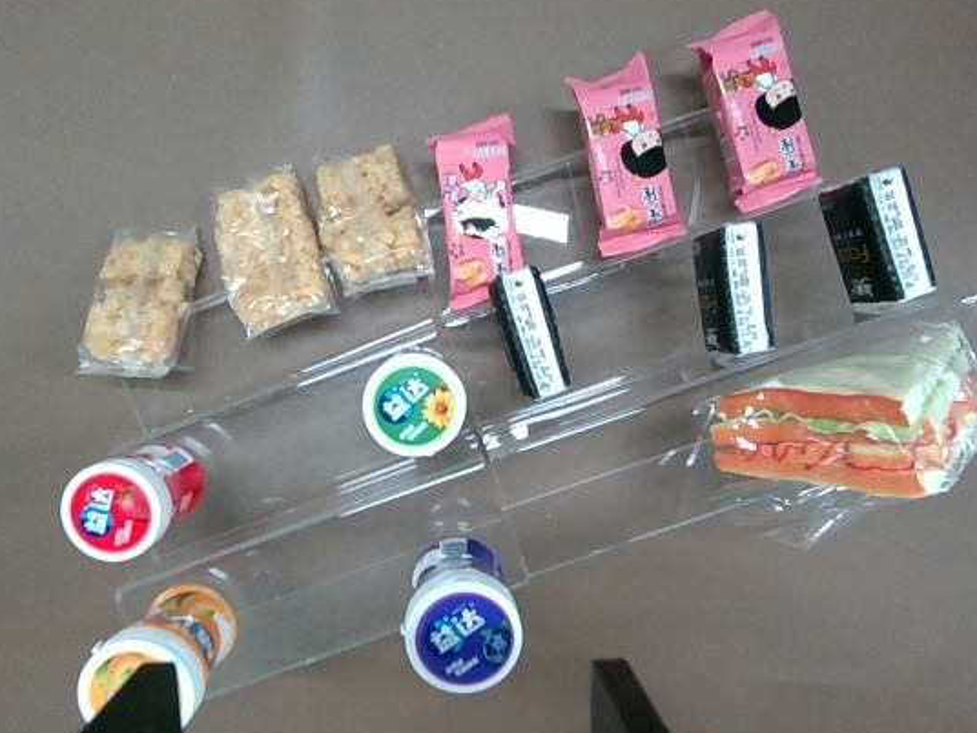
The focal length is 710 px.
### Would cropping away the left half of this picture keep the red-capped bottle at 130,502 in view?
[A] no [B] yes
A

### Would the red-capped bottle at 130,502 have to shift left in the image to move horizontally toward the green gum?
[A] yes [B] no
B

